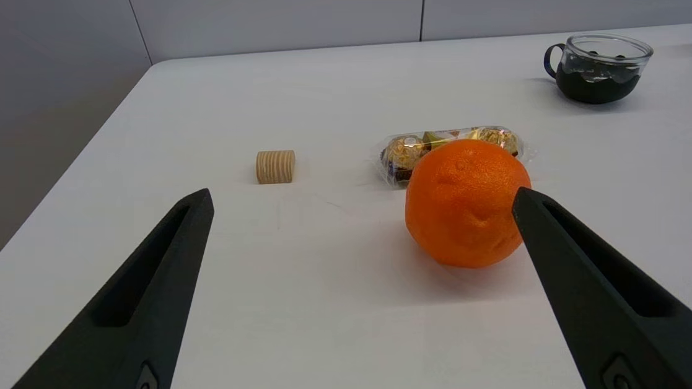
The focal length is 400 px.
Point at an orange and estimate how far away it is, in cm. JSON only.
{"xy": [468, 178], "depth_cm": 21.6}
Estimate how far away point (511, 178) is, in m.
0.217
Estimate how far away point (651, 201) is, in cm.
29.9
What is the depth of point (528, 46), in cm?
54.4
